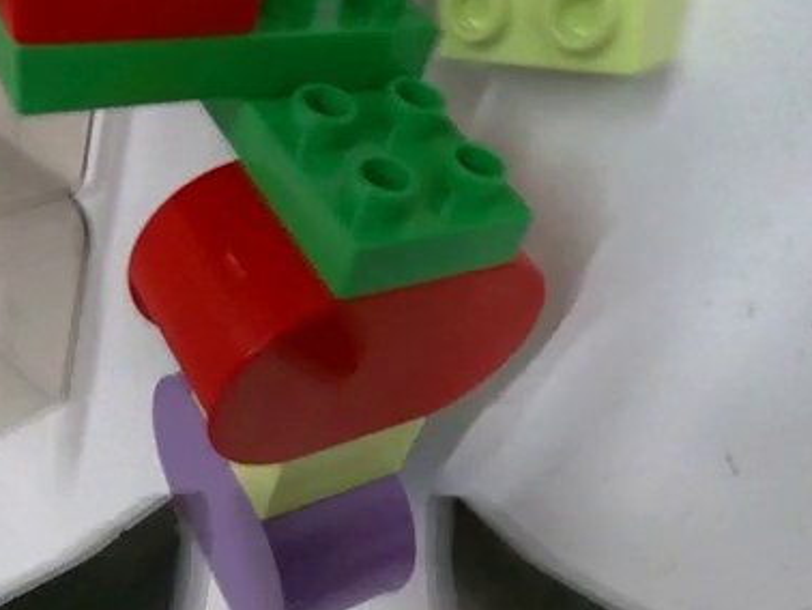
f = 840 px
1. nearer the camera? the purple lego at [301, 568] or the green brick at [392, 202]
The green brick.
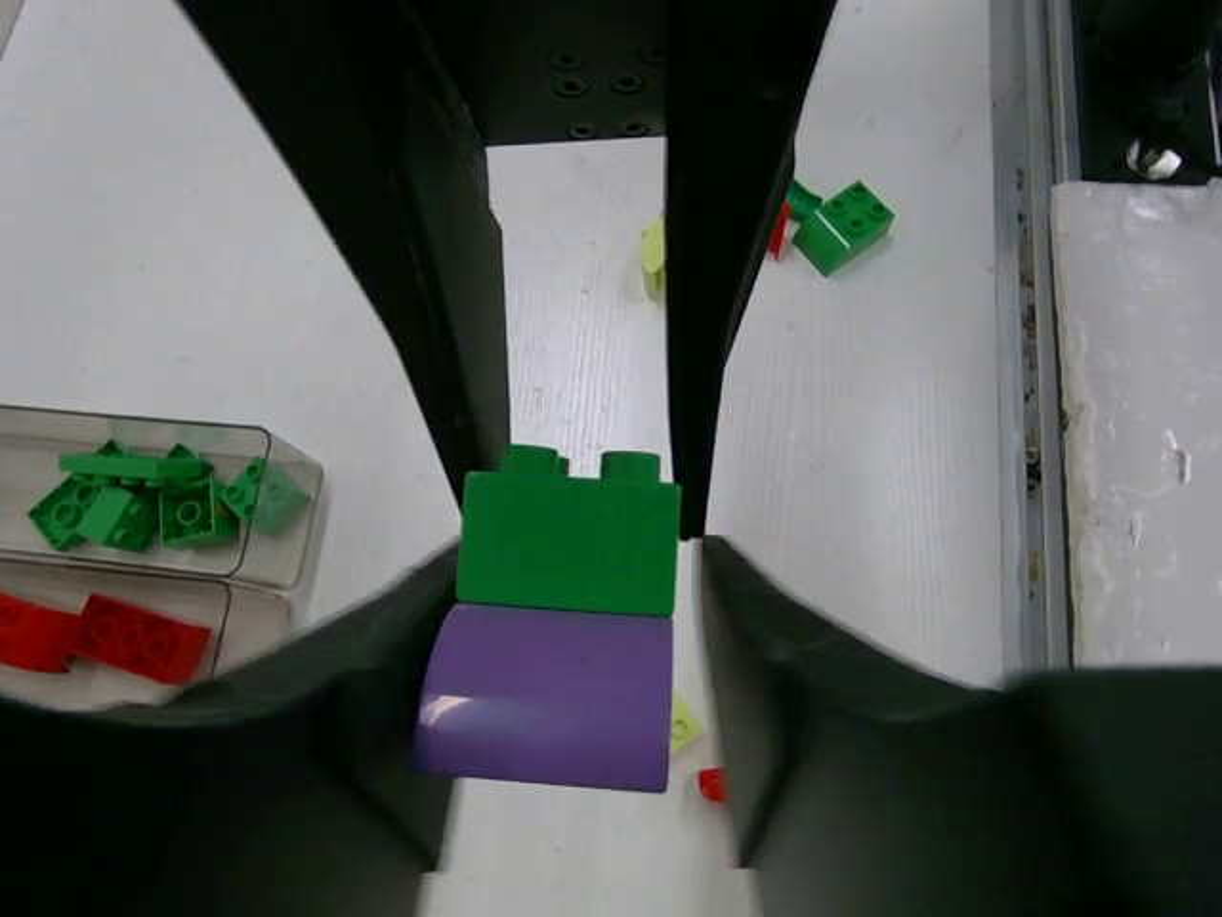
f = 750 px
2. nearer the camera? the purple lego at [537, 696] or the red lego at [121, 635]
The purple lego.
